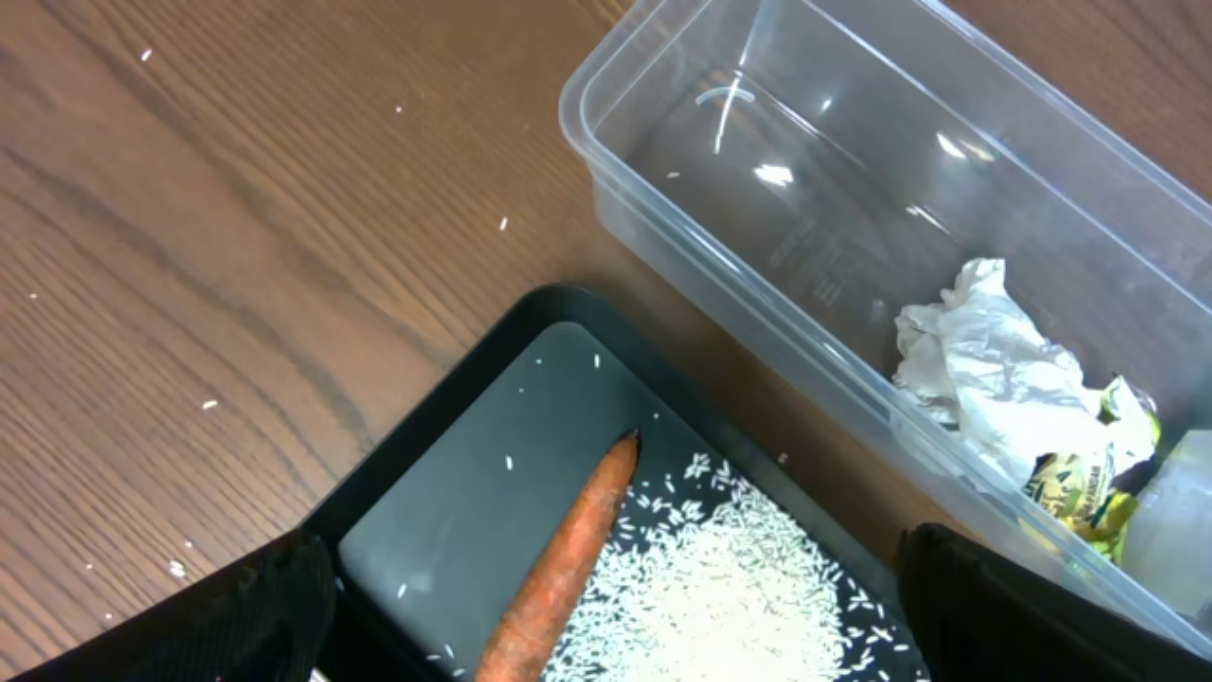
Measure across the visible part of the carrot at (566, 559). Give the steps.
Real span ≈ 2.2 cm
Edge pixels: (545, 548), (589, 571)
Apparent span = √((589 - 545)² + (571 - 548)²) = 50 px
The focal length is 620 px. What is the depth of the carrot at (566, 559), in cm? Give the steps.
Distance from the camera = focal length · real span / apparent span = 620 · 2.2 / 50 = 27.3 cm
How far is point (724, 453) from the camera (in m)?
0.297
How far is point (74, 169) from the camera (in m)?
0.309
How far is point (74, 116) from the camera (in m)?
0.313
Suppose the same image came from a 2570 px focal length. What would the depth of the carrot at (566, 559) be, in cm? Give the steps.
Distance from the camera = focal length · real span / apparent span = 2570 · 2.2 / 50 = 113.1 cm
